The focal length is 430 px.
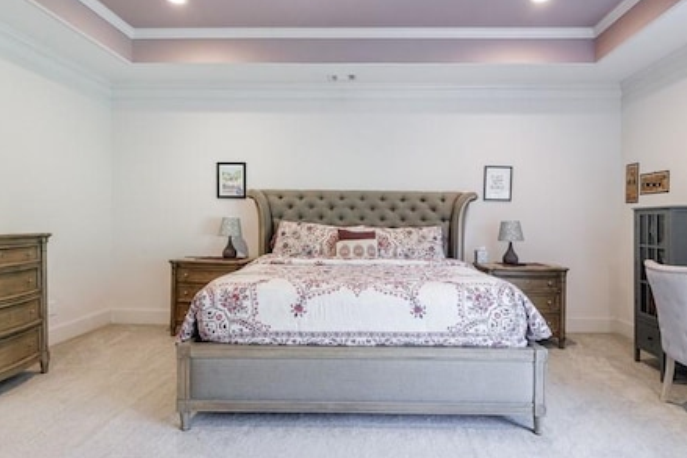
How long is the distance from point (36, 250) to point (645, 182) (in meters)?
5.36

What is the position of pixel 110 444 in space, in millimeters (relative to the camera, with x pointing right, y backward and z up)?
(-1247, -2421, -1156)

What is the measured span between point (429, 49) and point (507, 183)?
1.68 metres

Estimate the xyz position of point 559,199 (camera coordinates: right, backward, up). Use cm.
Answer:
(236, -465, 33)

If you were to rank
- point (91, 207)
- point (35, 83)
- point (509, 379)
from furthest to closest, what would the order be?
point (91, 207) > point (35, 83) > point (509, 379)

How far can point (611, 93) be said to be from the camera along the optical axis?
4.54 metres

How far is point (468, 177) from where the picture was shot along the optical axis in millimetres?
4727

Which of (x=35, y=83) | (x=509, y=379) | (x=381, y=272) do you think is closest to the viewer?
(x=509, y=379)

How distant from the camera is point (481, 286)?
102 inches

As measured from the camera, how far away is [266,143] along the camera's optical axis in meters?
4.85

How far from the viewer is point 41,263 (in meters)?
3.39

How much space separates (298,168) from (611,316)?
3.77 meters

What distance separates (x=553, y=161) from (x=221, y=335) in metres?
3.89

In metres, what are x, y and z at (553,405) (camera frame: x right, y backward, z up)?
(1.38, -2.84, -1.16)

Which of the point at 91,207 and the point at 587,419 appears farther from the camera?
the point at 91,207

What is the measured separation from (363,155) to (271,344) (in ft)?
9.09

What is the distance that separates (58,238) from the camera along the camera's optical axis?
426cm

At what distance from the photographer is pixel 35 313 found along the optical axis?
333 centimetres

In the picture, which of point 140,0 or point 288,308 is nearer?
point 288,308

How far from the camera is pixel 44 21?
11.1ft

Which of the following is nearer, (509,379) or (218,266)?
(509,379)

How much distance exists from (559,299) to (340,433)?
269cm

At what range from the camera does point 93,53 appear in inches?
158
